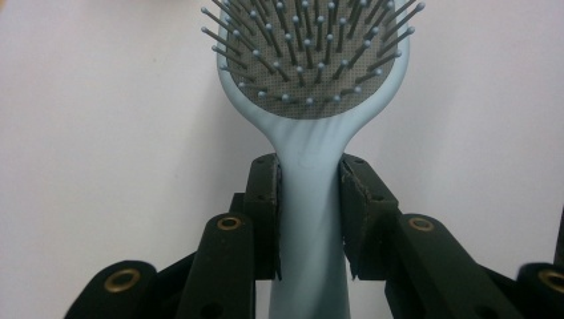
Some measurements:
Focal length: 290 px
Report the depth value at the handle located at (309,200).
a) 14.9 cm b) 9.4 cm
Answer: b
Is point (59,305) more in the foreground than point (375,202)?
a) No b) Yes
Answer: a
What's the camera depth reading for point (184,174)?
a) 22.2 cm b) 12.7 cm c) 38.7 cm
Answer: a
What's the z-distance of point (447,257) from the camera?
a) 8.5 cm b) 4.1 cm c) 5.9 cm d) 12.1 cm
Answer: c
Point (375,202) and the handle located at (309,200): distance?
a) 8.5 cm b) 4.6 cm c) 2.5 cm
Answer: c
